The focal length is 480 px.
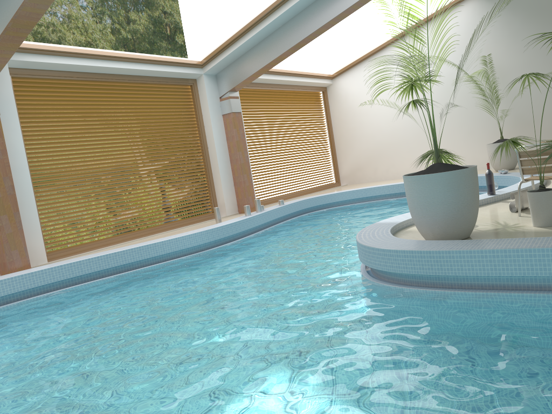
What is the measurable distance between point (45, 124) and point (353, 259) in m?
5.63

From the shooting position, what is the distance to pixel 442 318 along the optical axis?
3.22 metres

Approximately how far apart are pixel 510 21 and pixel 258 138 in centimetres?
654

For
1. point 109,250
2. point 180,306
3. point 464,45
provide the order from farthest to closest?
point 464,45
point 109,250
point 180,306

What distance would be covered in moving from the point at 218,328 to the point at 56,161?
555 centimetres

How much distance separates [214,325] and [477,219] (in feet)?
10.4

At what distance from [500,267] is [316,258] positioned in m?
2.58

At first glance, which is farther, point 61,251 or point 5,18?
point 61,251

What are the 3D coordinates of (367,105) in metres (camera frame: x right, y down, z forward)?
(2.63, -2.89, 13.67)

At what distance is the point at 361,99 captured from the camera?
45.1 feet

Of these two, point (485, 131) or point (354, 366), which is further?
point (485, 131)

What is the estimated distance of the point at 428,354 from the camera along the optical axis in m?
2.70

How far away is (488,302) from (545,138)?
9.37 metres

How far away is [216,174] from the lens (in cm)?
1029

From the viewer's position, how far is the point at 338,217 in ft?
30.5

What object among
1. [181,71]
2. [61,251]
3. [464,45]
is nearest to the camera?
[61,251]

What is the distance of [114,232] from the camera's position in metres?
8.65

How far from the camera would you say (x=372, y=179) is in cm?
1397

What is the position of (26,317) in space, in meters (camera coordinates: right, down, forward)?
(-2.68, 1.19, 5.13)

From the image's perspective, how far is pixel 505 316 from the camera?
308 cm

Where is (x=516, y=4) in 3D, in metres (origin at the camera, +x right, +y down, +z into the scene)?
(5.56, -4.67, 11.04)

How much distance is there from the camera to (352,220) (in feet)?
28.0
